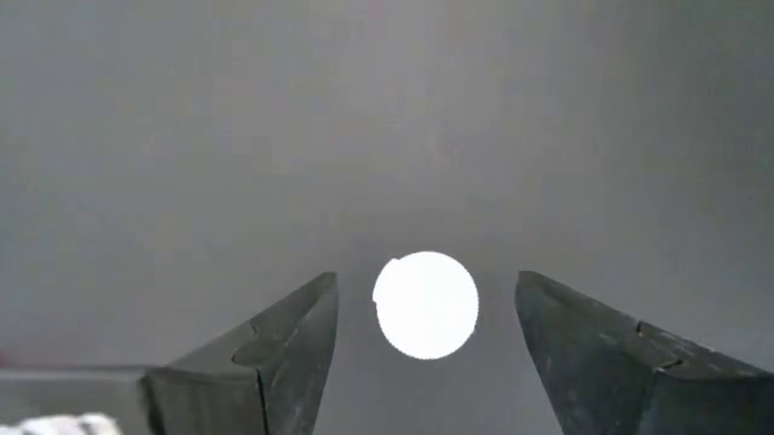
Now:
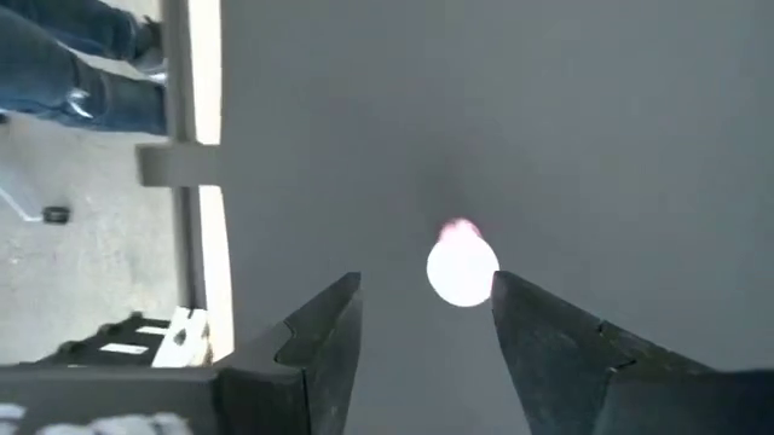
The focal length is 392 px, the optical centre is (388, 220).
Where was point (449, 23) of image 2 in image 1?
out of view
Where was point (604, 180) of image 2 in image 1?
[125, 255]
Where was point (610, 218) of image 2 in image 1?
[145, 295]
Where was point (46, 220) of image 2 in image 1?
out of view
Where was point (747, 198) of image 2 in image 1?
[276, 232]
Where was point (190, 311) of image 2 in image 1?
out of view
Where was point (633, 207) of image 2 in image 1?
[165, 276]
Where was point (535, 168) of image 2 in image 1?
[47, 263]
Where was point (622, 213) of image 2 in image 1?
[156, 286]
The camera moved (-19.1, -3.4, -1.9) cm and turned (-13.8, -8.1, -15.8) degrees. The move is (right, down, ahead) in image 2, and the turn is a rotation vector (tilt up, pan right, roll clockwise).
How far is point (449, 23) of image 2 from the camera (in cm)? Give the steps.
In image 1: out of view, so can't triangulate
Depth: about 19.6 cm
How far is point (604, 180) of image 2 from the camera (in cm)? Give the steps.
In image 1: (125, 255)
Lens distortion: small
With the camera's turn undone = (125, 255) rotated by (13.8, 8.1, 15.8) degrees = (205, 100)
Parallax in x = 205 - 604 = -399 px
Pixels from centre = 205 - 388 = -183 px
Depth = (focal length * move right - pixels from centre * move ahead) / parallax = (392 * (-19.1) - (-183) * (-1.9)) / (-399) = (-7487.2 - 347.7) / (-399) = -7834.9 / (-399) = 19.6 cm
